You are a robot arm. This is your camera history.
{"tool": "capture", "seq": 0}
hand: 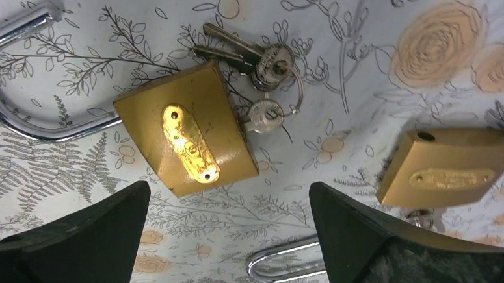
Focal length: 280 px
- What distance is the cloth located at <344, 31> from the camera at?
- About 121 mm
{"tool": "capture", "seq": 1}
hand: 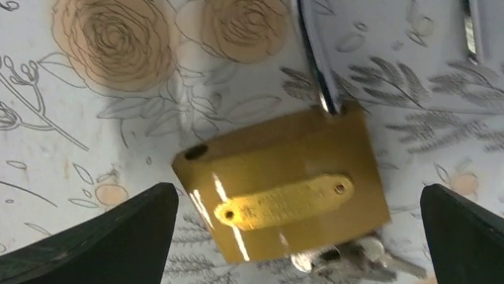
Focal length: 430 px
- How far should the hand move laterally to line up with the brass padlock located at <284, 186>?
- 5 mm left
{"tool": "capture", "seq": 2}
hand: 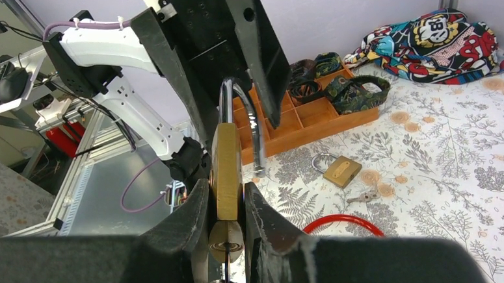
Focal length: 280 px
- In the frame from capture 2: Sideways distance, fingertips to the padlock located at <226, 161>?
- 1 mm left
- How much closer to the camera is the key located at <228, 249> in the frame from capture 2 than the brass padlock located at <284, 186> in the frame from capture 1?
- 27 mm
